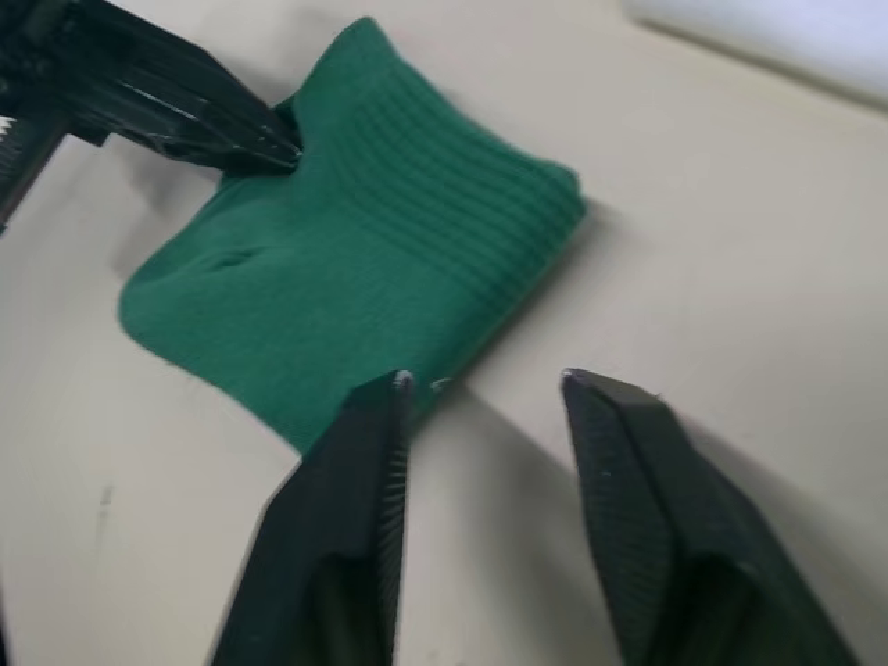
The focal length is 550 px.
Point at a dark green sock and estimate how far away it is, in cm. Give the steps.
Location: (337, 274)
Endpoints: (234, 396), (471, 120)
Apparent span = √((471 − 234)² + (396 − 120)²) = 364 px
True span ≈ 8.6 cm
Distance = focal length × true span ÷ apparent span = 550 × 8.6 ÷ 364 = 13.0 cm
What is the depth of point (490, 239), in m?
0.12
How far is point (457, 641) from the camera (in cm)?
9.8
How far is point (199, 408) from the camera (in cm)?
15.8
